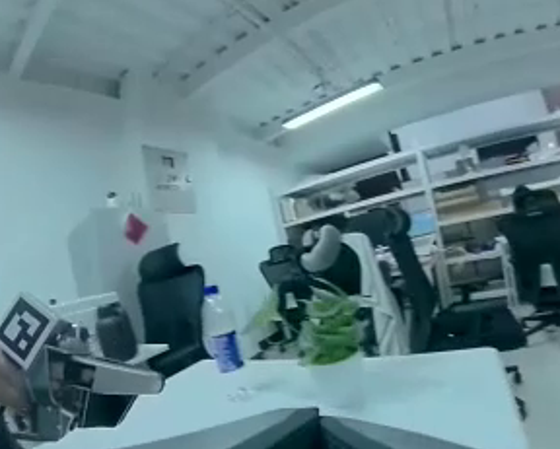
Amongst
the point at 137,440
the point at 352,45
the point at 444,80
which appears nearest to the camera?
the point at 137,440

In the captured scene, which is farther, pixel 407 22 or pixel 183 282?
pixel 407 22

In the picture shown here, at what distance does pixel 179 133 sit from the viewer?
273.3 centimetres

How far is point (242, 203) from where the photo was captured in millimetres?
3366

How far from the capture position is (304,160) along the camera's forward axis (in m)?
4.51

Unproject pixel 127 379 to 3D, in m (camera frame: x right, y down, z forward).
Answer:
(-0.170, 0.161, 0.277)

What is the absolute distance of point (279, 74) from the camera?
2.99 meters

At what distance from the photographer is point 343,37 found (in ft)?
8.28

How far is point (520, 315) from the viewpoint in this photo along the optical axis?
1.96m

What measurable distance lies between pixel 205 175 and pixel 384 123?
7.743 ft

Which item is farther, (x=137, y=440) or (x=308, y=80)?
(x=308, y=80)

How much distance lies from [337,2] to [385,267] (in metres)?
1.91

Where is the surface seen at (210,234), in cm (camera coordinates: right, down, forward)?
(-65.6, 8.5, 279.4)

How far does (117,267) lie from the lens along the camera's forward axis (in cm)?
165.5

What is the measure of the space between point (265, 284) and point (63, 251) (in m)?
2.10

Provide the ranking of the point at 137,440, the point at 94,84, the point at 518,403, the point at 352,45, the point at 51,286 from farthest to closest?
the point at 352,45 > the point at 94,84 > the point at 51,286 > the point at 518,403 > the point at 137,440

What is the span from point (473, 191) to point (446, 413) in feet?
9.62

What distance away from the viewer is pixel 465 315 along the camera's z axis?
1.12 m

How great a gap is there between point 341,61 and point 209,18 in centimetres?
141.7

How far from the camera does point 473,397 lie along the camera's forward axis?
324 mm

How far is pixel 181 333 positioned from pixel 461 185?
293.7 cm

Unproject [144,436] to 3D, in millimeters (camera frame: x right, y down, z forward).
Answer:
(-264, 378, 443)

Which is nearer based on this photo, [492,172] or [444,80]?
[492,172]
